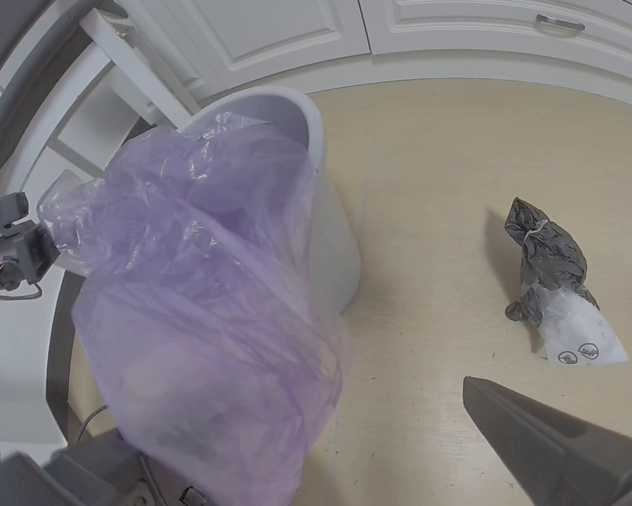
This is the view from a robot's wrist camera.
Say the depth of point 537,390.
It's about 20 centimeters away.

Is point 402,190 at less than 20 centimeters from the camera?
no

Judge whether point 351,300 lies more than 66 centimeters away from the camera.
no

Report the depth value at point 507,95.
Around 37 centimeters.

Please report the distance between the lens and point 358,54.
Around 45 centimeters.

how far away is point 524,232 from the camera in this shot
22 centimeters or so.

